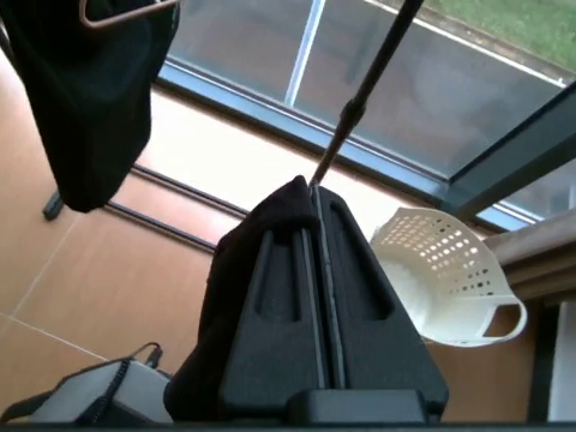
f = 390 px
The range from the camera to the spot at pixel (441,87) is 119cm.
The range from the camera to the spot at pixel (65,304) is 119cm.
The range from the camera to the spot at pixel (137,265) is 127cm.
